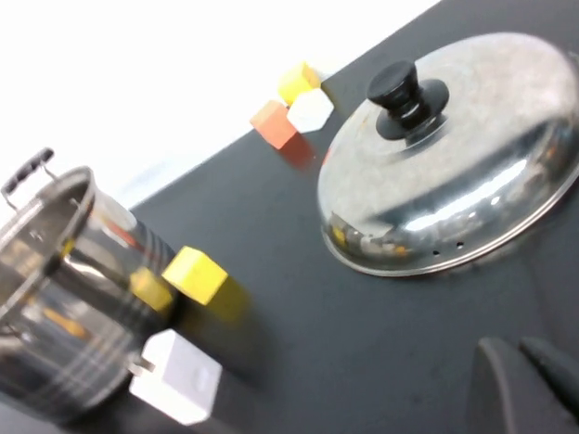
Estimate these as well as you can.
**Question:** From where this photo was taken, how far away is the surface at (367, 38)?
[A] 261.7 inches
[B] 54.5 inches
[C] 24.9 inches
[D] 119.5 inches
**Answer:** C

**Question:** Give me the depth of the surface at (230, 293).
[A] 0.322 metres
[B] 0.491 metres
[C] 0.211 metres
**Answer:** B

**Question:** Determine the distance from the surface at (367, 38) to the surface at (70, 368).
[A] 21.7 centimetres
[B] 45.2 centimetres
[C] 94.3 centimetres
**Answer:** B

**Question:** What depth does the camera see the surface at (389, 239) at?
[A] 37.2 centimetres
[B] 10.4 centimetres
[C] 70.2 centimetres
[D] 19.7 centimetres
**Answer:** A

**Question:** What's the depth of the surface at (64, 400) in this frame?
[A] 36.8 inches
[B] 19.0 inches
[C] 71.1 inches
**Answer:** B

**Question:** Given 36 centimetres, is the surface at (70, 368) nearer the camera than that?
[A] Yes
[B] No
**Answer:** B

